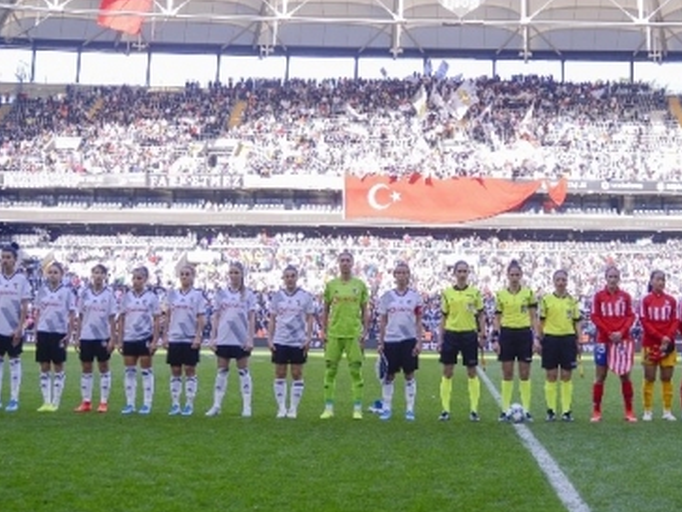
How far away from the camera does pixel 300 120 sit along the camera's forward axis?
41031 mm

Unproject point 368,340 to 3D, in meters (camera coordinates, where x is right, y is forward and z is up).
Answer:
(0.90, 28.46, -2.68)

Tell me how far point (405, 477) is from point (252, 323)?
4.97m

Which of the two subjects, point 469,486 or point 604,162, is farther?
point 604,162

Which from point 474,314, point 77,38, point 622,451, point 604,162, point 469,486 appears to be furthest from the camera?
point 77,38

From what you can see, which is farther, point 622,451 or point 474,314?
point 474,314

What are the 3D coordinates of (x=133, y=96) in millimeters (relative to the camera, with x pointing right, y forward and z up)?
(-9631, 44022, 7529)

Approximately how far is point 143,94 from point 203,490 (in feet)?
130

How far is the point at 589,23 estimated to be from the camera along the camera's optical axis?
1355 inches

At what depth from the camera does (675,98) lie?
41205 millimetres

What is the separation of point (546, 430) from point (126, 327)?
533 cm

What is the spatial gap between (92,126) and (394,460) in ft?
120

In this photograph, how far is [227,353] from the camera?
1136 cm

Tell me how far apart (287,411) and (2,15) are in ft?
124

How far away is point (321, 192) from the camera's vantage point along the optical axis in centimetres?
3709

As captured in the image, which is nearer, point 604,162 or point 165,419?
point 165,419

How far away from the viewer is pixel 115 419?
35.0 ft

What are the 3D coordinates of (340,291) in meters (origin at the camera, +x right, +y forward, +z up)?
(0.01, 10.85, -0.43)

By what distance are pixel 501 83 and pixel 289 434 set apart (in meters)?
35.4

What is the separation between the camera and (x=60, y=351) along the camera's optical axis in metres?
11.6

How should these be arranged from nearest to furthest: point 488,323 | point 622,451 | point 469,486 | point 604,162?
point 469,486 → point 622,451 → point 488,323 → point 604,162

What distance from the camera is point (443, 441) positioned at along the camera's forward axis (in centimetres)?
886

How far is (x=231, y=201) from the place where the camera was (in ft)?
125
